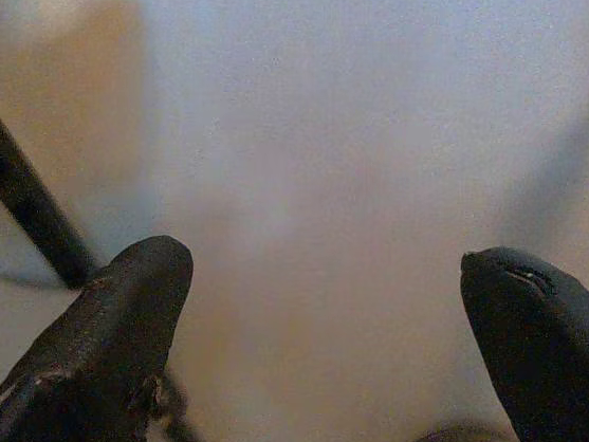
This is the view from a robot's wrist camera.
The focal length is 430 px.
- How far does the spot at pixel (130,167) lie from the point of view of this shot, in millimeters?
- 297 millimeters
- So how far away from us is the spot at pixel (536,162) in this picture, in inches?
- 13.9 inches
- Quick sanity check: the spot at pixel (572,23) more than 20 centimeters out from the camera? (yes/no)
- yes
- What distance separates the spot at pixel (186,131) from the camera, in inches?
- 11.3 inches
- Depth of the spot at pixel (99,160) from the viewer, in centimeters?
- 29.0 centimeters
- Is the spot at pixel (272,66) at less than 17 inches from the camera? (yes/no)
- yes
